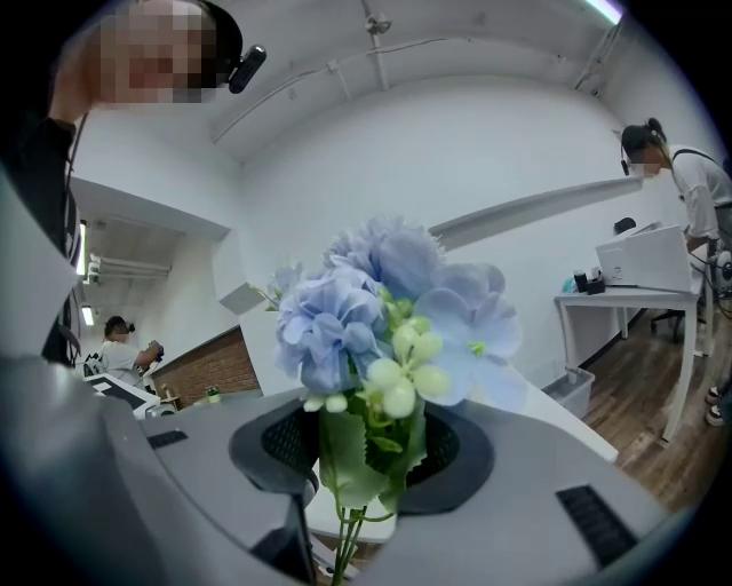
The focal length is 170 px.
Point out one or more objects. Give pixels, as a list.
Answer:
- blooms [389, 315]
- stems [351, 531]

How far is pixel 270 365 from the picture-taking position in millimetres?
1230

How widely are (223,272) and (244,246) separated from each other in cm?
28.3

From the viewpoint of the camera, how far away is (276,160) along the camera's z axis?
129.1 centimetres

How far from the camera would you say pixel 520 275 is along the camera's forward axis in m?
0.945

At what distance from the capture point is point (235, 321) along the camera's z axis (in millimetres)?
1413

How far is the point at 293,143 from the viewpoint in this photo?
125.7cm

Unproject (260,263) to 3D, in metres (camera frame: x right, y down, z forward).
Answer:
(-0.844, -0.283, 1.273)

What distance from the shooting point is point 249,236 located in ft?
4.107

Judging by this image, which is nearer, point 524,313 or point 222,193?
point 524,313

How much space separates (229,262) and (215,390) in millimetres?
1331

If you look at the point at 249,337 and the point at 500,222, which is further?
the point at 249,337

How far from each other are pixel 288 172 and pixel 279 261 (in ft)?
2.688

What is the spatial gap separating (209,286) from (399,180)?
209.8 cm

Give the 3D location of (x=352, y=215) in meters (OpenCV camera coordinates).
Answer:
(-0.076, -0.563, 1.109)

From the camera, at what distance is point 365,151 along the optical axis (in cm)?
109.6

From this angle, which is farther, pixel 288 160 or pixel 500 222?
pixel 288 160

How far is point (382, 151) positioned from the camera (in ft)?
3.500
